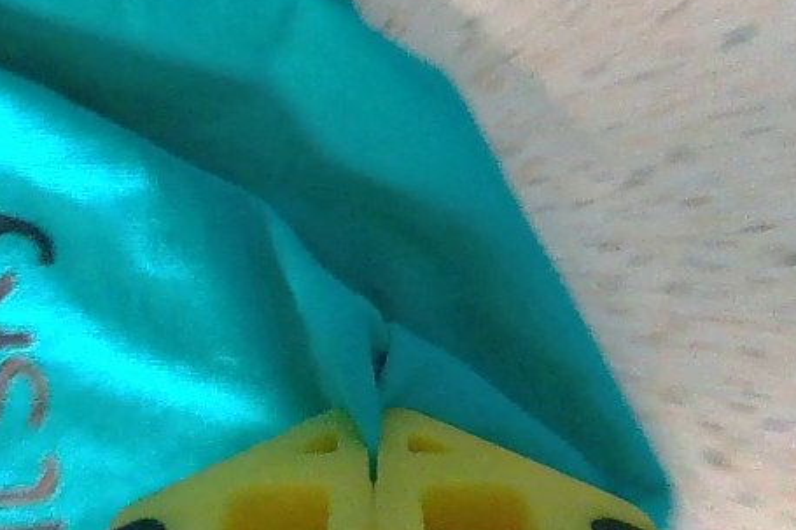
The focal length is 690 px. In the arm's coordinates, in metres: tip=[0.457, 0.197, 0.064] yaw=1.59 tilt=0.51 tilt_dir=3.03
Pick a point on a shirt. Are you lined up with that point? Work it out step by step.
Shirt: pixel (371, 376)
Going straight down, the gripper lands at: (359, 379)
Error right in the image ~ 0.000 m
Error up in the image ~ 0.008 m
Image right, in the arm's axes = (cos(yaw), sin(yaw)) = (cos(1.59), sin(1.59)) = (-0.019, 1.000)
Image up, in the arm's axes = (-sin(yaw), cos(yaw)) = (-1.000, -0.019)
Move = error right * image right + error up * image up = 0.000 * (-0.019, 1.000) + 0.008 * (-1.000, -0.019) = (-0.008, 0.000) m
New position = tip + move = (0.457, 0.197) + (-0.008, 0.000) = (0.449, 0.197) m
Length of the move = sqrt((-0.008)**2 + 0.000**2) = 0.008 m
Lined up (within 0.02 m)? 0.008 < 0.02, so yes
